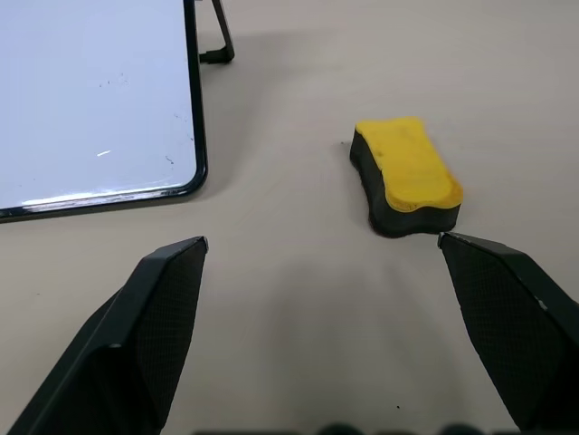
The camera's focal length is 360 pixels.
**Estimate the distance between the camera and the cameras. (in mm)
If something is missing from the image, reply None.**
None

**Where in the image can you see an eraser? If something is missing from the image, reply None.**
<404, 175>

